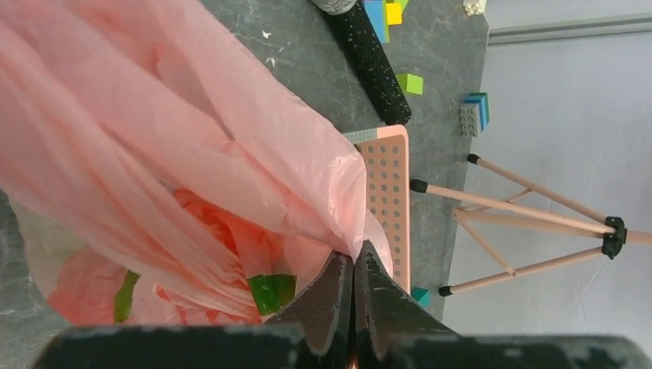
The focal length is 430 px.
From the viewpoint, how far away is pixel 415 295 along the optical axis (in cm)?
69.6

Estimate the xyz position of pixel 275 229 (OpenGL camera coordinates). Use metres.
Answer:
(-0.017, -0.015, -0.145)

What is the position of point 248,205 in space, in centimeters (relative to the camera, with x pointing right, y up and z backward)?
(-2.6, -0.7, -14.7)

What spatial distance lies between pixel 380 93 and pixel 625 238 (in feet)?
1.41

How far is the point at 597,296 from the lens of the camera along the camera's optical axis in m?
0.73

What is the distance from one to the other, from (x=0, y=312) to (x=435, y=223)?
64.3 cm

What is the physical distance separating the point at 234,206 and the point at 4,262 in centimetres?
19.4

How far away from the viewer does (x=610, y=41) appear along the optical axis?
0.81 meters

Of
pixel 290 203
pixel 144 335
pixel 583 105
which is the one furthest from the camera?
pixel 583 105

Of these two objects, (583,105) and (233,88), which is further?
(583,105)

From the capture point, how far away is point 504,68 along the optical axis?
3.035 feet

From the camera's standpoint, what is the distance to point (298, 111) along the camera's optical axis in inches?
5.90

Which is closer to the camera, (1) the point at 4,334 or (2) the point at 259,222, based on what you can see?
(2) the point at 259,222

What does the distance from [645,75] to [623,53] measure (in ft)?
0.20

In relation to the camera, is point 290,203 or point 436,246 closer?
point 290,203

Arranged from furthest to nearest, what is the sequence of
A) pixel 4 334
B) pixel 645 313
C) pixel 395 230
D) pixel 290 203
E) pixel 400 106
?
pixel 645 313
pixel 400 106
pixel 395 230
pixel 4 334
pixel 290 203

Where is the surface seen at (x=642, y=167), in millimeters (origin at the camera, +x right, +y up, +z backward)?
(579, 31, -735)

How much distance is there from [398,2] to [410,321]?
563 mm

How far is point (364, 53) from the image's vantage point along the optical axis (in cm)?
48.5

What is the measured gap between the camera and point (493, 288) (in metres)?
0.83

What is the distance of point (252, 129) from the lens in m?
0.15

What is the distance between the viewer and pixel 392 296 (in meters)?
0.09

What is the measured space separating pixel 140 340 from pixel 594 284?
0.88 m
